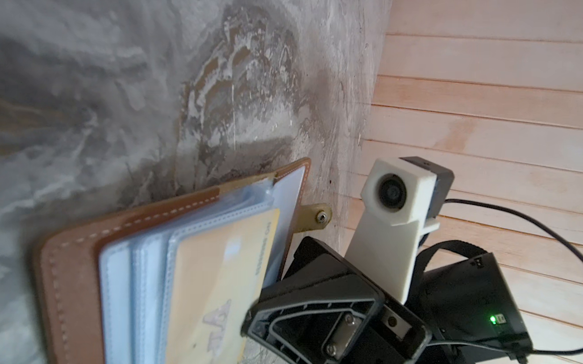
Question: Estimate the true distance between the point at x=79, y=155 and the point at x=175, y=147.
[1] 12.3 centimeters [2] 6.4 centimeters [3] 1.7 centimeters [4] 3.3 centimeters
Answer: 4

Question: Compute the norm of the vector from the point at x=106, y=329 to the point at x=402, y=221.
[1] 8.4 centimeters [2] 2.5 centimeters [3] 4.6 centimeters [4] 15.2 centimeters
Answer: 4

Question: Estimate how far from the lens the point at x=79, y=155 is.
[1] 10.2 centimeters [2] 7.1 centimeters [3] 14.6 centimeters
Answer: 2

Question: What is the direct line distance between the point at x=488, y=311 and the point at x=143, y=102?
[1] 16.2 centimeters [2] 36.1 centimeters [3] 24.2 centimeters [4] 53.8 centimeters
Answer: 3

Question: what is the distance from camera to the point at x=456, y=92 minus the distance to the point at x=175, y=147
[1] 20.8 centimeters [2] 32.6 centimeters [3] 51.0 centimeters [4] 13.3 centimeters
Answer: 3

